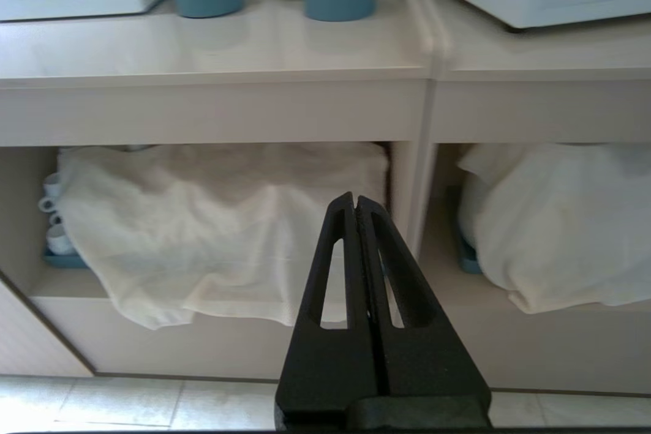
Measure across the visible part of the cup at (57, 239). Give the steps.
True size ≈ 7.2 cm
Endpoints: (51, 227), (65, 254)
Size in pixels = √((65 - 51)² + (254 - 227)²) = 30 px
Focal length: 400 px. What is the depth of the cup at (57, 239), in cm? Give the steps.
Depth = focal length · true size / size in pixels = 400 · 7.2 / 30 = 96.0 cm
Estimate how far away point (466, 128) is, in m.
0.536
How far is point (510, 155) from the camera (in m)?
0.715
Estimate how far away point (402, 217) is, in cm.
68.1
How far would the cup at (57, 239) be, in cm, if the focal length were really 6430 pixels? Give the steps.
Depth = focal length · true size / size in pixels = 6430 · 7.2 / 30 = 1543.2 cm
